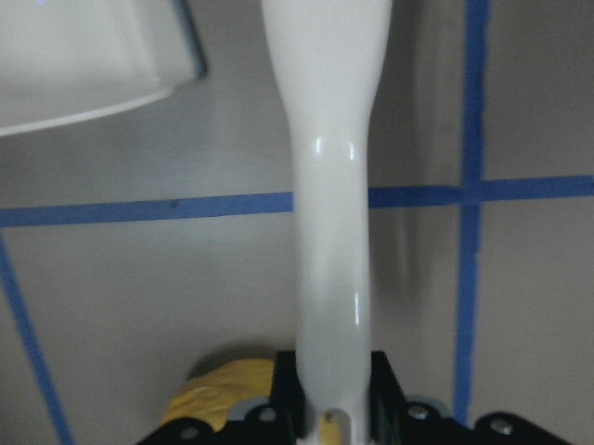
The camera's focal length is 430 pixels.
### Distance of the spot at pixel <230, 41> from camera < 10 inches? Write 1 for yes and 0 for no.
1

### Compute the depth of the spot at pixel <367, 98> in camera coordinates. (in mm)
I'd estimate 125 millimeters.

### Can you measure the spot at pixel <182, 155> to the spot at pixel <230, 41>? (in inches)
Roughly 2.2 inches in a straight line.

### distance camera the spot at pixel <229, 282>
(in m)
Looks like 0.218 meters.

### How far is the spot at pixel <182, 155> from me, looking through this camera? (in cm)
Depth: 19.7 centimeters.

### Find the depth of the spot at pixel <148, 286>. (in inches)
I'd say 8.7 inches.

